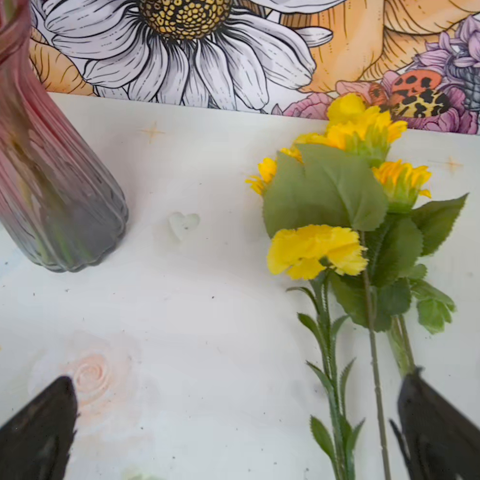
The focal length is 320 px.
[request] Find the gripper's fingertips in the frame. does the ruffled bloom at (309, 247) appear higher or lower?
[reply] higher
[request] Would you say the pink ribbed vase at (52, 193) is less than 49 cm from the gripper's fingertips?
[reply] yep
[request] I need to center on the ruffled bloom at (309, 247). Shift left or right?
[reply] right
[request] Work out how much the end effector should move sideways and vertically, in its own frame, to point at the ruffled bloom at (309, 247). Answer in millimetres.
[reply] 53 mm right / 47 mm down
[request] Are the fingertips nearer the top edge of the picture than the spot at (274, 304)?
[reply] nope
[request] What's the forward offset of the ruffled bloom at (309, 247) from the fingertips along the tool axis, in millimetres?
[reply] 139 mm
